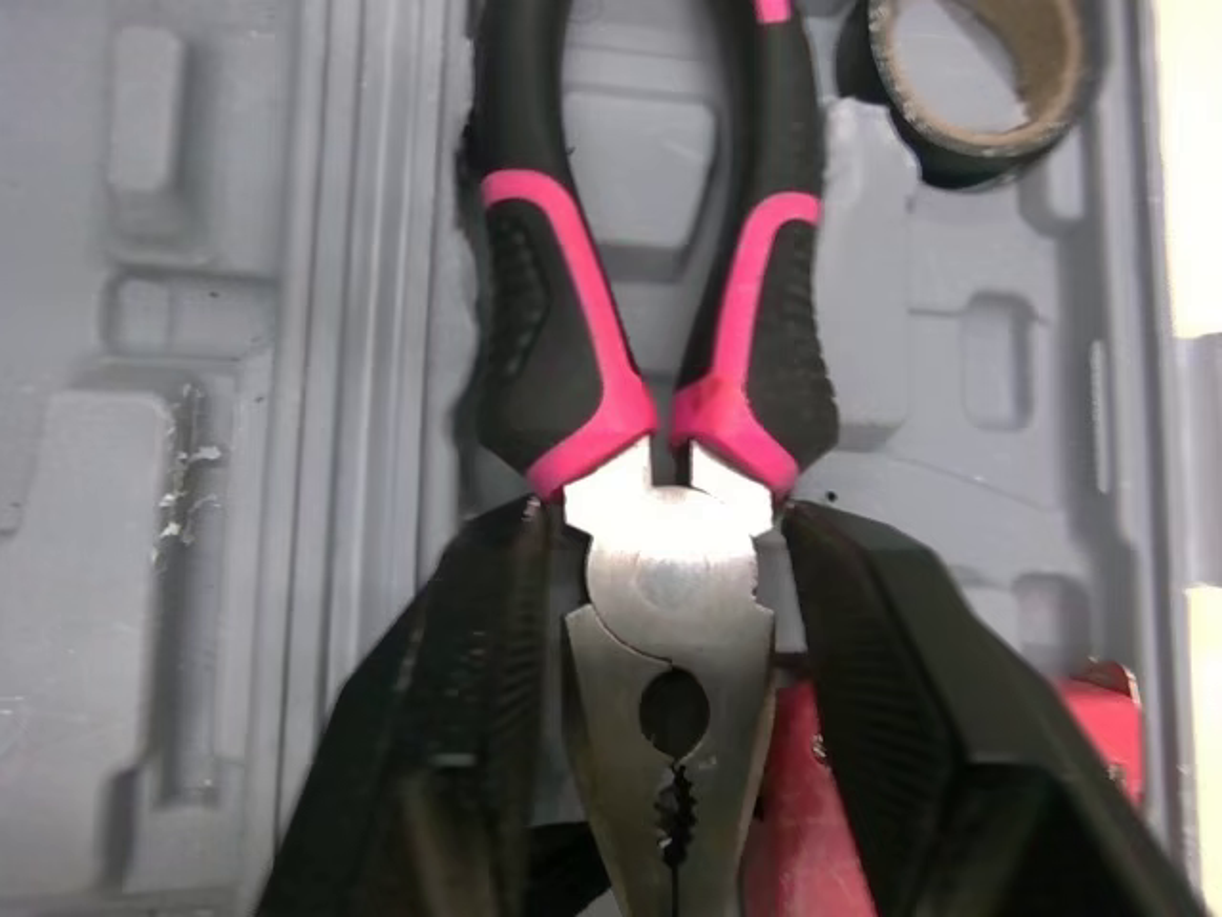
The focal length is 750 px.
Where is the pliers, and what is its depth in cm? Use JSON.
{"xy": [669, 648], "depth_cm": 8.5}
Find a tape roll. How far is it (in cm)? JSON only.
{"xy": [1051, 37], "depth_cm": 12.8}
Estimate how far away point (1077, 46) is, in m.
0.13
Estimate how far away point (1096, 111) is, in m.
0.12
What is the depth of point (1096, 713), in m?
0.11
